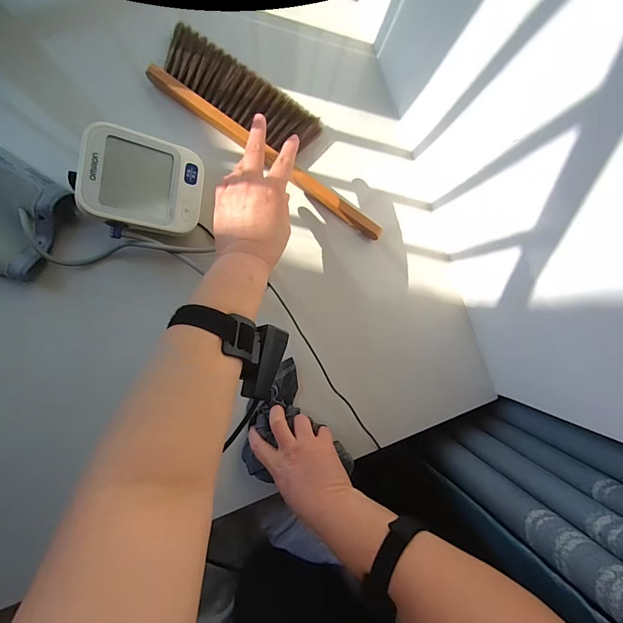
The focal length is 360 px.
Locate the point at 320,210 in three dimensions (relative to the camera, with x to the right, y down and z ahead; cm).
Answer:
(1.3, -14.0, 49.5)

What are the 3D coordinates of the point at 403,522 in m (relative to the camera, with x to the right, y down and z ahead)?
(0.149, 0.342, 0.582)

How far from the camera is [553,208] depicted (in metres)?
0.318

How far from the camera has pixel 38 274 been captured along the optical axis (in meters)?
0.455

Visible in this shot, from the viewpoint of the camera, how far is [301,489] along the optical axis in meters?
0.403

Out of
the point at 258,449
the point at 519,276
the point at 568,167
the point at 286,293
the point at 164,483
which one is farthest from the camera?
the point at 286,293

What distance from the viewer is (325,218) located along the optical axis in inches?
19.55

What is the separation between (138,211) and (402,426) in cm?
49.3

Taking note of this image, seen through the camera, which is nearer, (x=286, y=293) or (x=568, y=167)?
(x=568, y=167)

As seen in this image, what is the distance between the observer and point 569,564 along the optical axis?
0.303 meters

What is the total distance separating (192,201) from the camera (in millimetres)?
451

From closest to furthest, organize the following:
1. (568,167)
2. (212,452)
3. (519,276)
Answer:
(212,452), (568,167), (519,276)

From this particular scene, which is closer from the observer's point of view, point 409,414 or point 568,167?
point 568,167

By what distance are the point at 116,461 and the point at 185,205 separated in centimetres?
32.6

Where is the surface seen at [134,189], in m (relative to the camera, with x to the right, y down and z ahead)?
(-0.256, -0.176, 0.518)

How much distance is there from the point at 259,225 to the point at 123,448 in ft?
0.719

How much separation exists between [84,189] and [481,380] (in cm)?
56.8

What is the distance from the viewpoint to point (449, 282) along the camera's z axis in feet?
1.683

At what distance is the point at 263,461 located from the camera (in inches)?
17.16

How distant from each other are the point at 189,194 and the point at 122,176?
0.140 m

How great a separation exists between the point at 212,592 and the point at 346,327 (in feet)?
1.586

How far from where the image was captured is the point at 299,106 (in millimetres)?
481

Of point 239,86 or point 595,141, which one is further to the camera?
point 239,86
